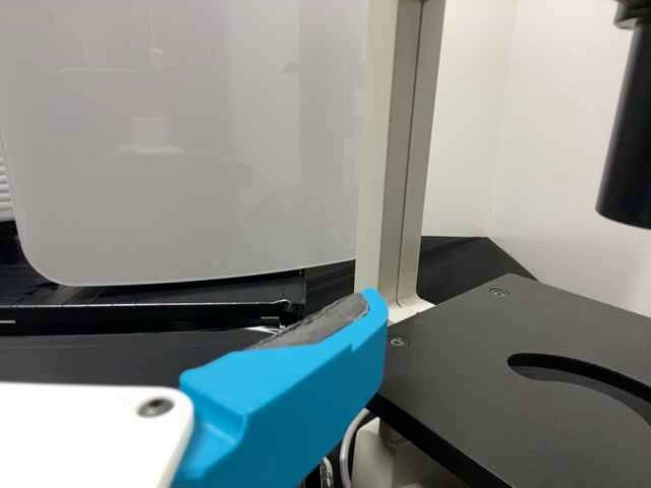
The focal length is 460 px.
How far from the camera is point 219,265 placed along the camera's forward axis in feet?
1.207

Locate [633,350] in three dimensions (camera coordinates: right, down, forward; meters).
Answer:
(0.156, 0.054, 0.234)

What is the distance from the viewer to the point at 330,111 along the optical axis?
34.8 centimetres

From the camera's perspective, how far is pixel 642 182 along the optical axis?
0.167 metres

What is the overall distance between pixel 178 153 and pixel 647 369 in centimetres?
30.5

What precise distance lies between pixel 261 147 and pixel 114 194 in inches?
4.29

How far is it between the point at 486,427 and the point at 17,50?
32.5cm

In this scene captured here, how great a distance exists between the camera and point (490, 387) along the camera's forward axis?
0.201 meters

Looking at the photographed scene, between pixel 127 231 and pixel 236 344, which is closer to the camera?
pixel 236 344

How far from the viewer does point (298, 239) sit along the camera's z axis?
1.248ft

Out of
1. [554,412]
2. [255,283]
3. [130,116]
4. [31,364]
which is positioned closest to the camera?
[554,412]

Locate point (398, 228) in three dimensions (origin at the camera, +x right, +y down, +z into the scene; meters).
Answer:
(0.047, -0.010, 0.294)

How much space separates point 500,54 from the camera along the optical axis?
3.168 ft

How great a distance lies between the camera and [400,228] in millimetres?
295

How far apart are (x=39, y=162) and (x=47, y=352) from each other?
0.124 meters

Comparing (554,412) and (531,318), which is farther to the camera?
(531,318)

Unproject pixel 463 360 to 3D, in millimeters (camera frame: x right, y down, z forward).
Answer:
(67, 57, 223)

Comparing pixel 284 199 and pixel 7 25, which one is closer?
pixel 7 25

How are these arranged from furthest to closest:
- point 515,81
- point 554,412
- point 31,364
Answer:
point 515,81 > point 31,364 > point 554,412

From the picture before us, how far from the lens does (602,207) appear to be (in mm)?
185

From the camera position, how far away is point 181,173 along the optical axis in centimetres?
33.2

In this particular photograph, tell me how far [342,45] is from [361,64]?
0.020 m

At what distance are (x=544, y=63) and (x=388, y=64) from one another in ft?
2.365
